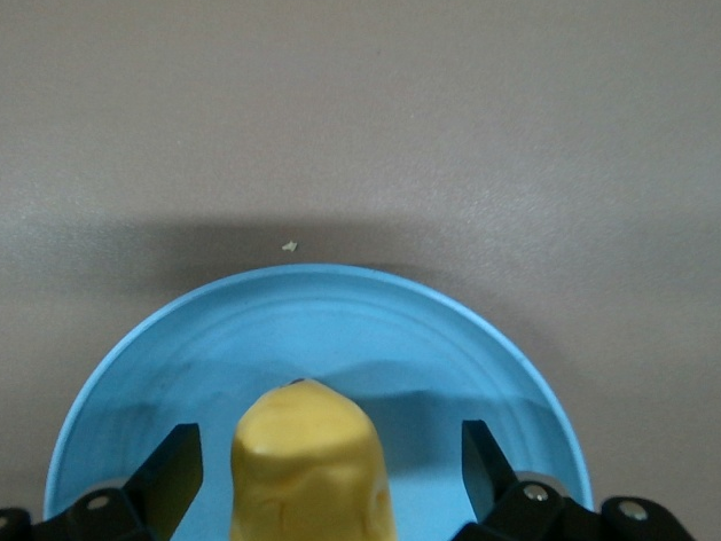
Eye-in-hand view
How big is the depth gap between the small crumb at pixel x=290, y=244 and the point at pixel x=311, y=469? Use cm. Round it. Just the number.
3

In this picture, how far from the camera is the light-blue plate at pixel x=336, y=321? Use cm. Round it. Just the number.
17

How far does pixel x=21, y=206 lie from the point of view of this shot? Use cm. Round it. Just the number.
18

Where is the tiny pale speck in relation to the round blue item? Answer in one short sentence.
The tiny pale speck is on the surface just beyond the far rim of the round blue item.

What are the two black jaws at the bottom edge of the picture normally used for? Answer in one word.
Gripping

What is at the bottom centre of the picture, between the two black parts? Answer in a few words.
A smooth yellow object with a rounded top

